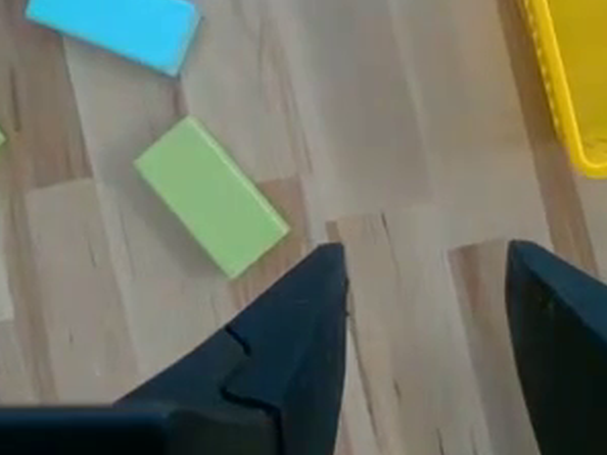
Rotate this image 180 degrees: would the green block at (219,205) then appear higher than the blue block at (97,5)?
Yes
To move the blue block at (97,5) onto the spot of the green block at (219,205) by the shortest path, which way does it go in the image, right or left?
Right
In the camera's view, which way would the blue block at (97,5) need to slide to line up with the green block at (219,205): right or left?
Right
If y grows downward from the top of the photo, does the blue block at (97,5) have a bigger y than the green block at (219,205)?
No
